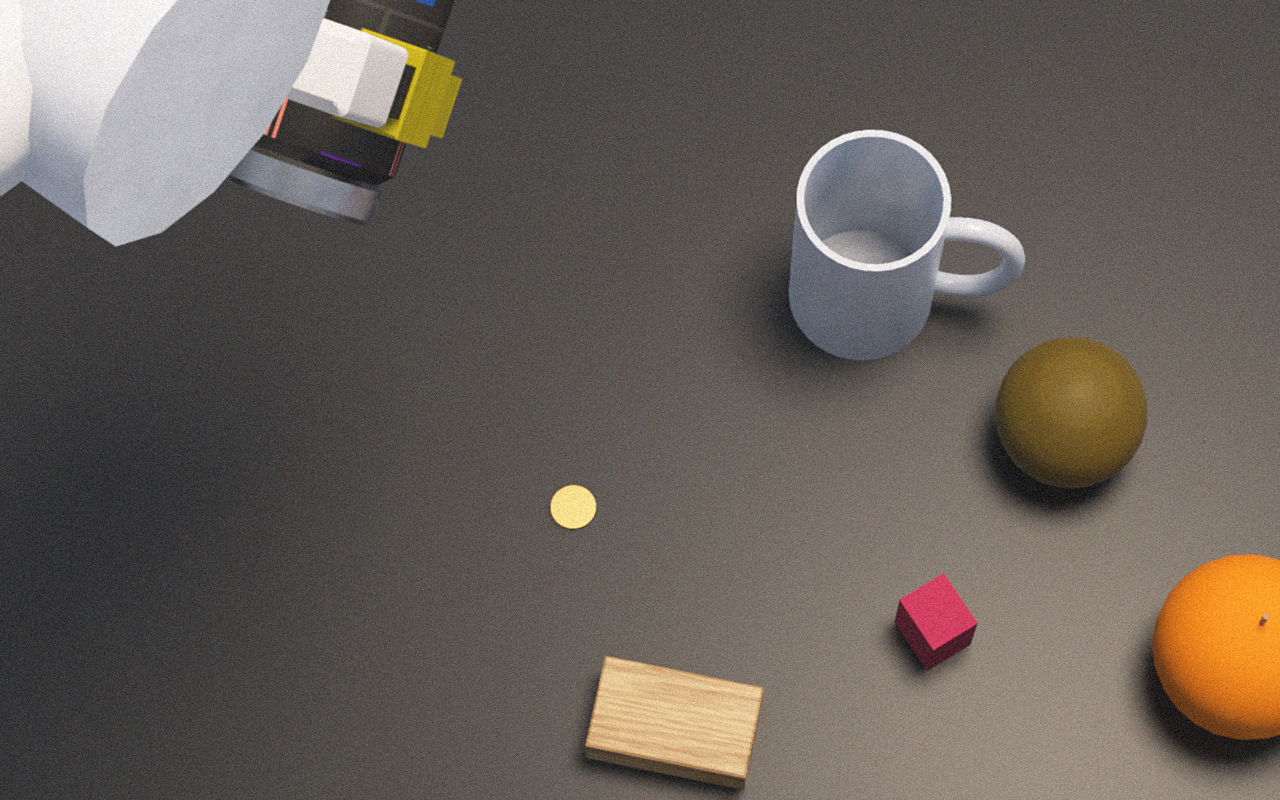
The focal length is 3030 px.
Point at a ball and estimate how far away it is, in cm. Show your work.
Location: (1071, 412)
Edges: (999, 436), (1143, 388)
Size in the image = √((1143 - 999)² + (436 - 388)²) = 152 px
True size ≈ 6.6 cm
Distance = focal length × true size / size in the image = 3030 × 6.6 / 152 = 131.6 cm
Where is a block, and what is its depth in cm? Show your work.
Location: (935, 621)
Edges: (915, 591), (956, 652)
Size in the image = √((956 - 915)² + (652 - 591)²) = 73 px
True size ≈ 3.3 cm
Distance = focal length × true size / size in the image = 3030 × 3.3 / 73 = 137.0 cm
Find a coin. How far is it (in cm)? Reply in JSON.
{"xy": [573, 507], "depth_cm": 135.8}
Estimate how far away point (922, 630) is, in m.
1.303
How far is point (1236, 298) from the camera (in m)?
1.391
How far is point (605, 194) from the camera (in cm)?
141.4
